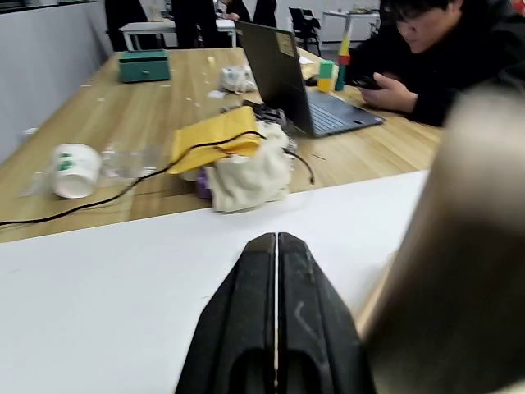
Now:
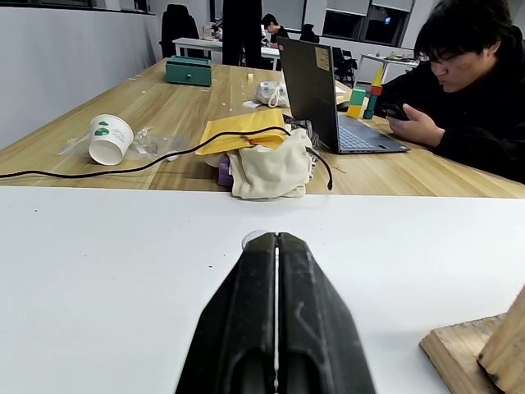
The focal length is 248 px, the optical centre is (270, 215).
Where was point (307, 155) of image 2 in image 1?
[285, 156]
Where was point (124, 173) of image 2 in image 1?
[100, 205]
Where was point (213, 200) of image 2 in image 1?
[196, 220]
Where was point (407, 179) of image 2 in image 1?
[386, 156]
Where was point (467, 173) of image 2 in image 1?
[443, 137]
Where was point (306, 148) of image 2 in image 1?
[283, 149]
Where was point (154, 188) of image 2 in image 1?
[135, 217]
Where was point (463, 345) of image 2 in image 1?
hidden
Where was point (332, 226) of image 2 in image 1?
[320, 224]
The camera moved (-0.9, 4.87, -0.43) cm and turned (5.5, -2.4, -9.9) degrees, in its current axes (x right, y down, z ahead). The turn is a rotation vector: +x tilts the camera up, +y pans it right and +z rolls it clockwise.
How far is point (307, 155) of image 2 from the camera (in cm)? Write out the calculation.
In image 1: (285, 156)
Lens distortion: small
With the camera's turn undone = (285, 156) rotated by (-5.5, 2.4, 9.9) degrees = (303, 185)
Disparity in y = 185 - 155 = 30 px
Pixels from centre = 185 - 215 = -30 px
Depth = (focal length * move down - pixels from centre * move ahead) / disparity = (248 * 4.87 - (-30) * (-0.43)) / 30 = (1207.76 - 12.9) / 30 = 1194.86 / 30 = 39.8 cm
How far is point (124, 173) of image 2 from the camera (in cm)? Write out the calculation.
In image 1: (100, 205)
Lens distortion: small
With the camera's turn undone = (100, 205) rotated by (-5.5, 2.4, 9.9) degrees = (118, 201)
Disparity in y = 201 - 173 = 28 px
Pixels from centre = 201 - 215 = -14 px
Depth = (focal length * move down - pixels from centre * move ahead) / disparity = (248 * 4.87 - (-14) * (-0.43)) / 28 = (1207.76 - 6.02) / 28 = 1201.74 / 28 = 42.9 cm
